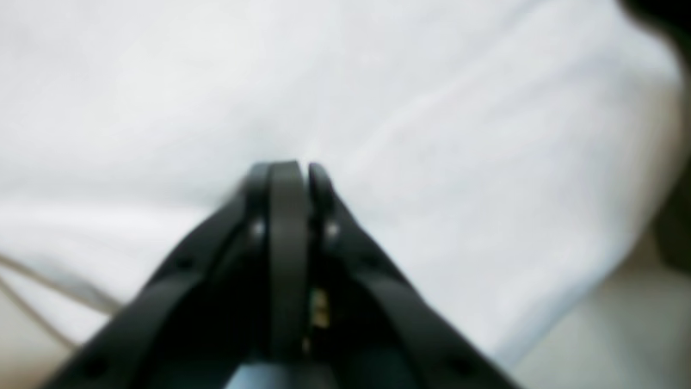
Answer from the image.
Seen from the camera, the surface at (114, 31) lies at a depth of 0.112 m.
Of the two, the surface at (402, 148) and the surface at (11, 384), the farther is the surface at (402, 148).
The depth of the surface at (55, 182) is 0.106 m.
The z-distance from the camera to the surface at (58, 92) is 0.108 m.
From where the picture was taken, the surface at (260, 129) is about 0.122 m away.
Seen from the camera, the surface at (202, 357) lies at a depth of 0.080 m.
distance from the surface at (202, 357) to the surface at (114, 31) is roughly 0.084 m
